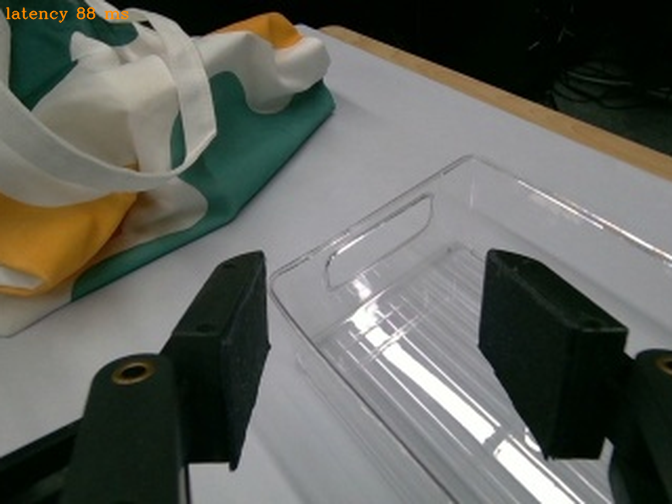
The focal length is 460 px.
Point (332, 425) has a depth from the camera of 0.259 meters.
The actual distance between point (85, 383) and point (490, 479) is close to 0.248 meters.
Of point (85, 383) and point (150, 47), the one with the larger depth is point (150, 47).
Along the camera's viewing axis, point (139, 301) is 0.330 meters out.
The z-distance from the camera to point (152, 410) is 0.058 meters.
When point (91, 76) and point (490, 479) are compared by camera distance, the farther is point (91, 76).
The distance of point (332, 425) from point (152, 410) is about 0.217 meters.
